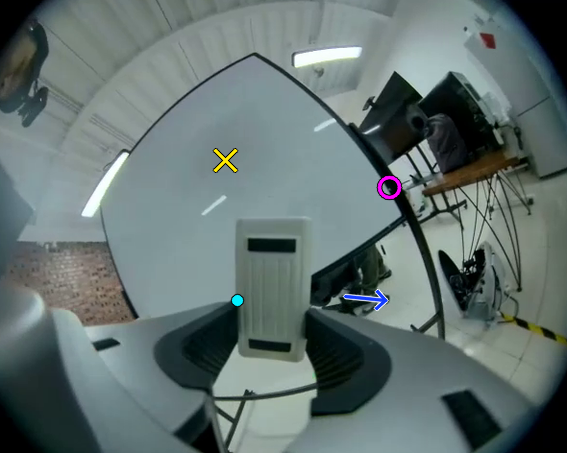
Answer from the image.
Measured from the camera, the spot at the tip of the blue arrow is 1.063m away.
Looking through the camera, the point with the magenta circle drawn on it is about 0.387m away.
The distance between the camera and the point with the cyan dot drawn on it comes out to 0.095m.
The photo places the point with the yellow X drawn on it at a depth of 0.430m.
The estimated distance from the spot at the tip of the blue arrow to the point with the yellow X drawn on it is 1.536m.
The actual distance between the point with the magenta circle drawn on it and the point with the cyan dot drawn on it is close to 0.492m.
